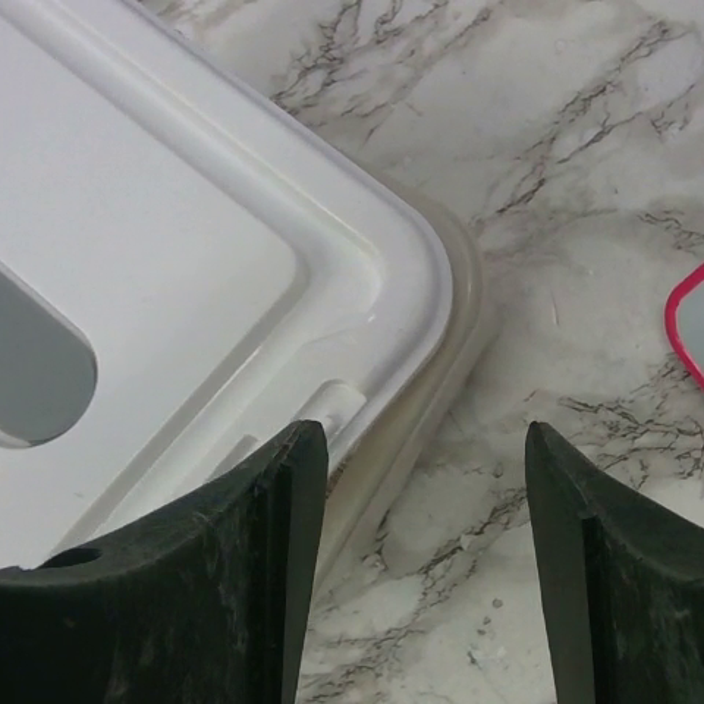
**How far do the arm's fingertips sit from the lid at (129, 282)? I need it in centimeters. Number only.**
9.6

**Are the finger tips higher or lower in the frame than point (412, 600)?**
higher

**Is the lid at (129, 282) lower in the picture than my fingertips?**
no

